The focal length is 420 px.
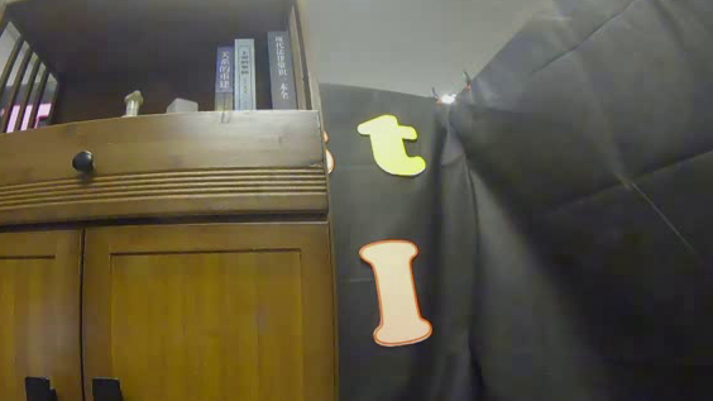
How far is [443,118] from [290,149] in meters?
1.038

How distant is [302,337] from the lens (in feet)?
1.289

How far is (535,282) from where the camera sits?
0.902 meters

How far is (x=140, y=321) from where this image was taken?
353mm

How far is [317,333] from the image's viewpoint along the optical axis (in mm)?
398

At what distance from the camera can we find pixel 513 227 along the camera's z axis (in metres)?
1.011

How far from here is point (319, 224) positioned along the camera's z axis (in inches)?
17.17

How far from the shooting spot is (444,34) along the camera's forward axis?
5.562ft

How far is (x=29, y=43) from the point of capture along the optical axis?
0.605 metres

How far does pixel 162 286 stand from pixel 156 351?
0.078m

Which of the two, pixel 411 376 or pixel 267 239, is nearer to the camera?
pixel 267 239

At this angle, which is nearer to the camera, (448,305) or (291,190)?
(291,190)

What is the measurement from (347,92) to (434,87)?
0.387 m

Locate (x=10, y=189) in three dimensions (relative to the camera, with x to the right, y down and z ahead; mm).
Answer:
(-404, -38, 356)

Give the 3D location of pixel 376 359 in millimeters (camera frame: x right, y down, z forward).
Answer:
(71, 490, 1040)

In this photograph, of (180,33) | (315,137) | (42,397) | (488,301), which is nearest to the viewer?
(42,397)

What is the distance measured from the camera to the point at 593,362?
0.688 meters

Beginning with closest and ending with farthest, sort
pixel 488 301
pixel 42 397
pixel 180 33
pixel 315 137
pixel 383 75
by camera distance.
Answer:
pixel 42 397
pixel 315 137
pixel 180 33
pixel 488 301
pixel 383 75

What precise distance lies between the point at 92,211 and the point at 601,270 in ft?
2.914

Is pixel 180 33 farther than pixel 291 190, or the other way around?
pixel 180 33

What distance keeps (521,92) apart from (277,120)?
80.2 cm

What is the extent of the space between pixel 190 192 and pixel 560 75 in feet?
2.914

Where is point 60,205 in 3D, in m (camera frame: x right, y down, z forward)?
(-0.327, -0.008, 0.366)
